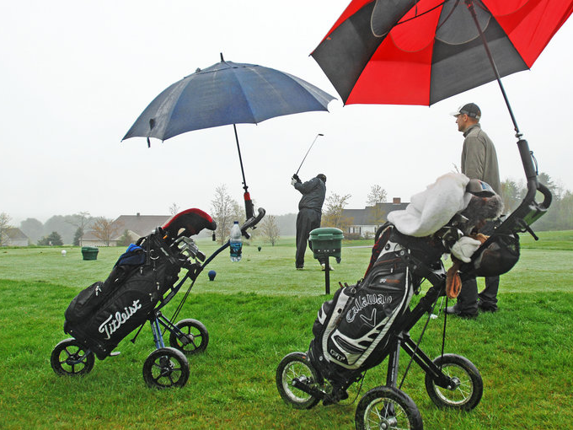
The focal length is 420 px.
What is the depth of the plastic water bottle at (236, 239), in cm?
349.8
